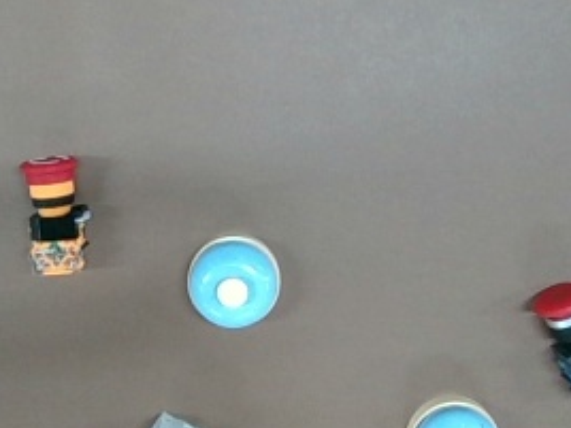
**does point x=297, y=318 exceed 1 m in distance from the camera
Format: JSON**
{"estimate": false}

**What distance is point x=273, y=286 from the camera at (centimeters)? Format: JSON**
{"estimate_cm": 55.9}

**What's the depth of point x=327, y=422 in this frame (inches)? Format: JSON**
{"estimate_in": 23.5}

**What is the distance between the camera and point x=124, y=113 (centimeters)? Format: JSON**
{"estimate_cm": 55.9}

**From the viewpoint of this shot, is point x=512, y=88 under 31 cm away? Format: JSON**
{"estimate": false}

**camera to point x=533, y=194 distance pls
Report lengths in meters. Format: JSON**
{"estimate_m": 0.577}

